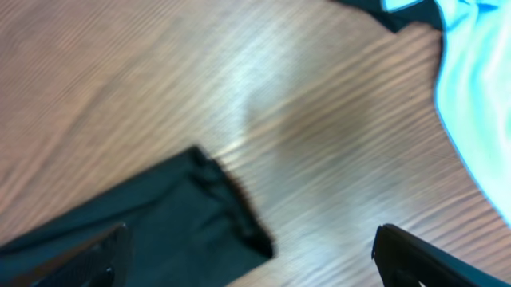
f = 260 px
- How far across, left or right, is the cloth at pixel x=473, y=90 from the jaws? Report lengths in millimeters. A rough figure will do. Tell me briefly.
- Probably 181 millimeters right.
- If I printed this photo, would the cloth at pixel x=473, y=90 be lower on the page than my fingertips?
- No.
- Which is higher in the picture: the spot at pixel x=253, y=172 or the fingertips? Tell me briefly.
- The spot at pixel x=253, y=172 is higher in the picture.
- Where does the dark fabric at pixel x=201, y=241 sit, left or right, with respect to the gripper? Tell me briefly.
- It's left for the dark fabric at pixel x=201, y=241.
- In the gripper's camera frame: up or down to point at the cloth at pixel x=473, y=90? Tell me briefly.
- In the picture, up.
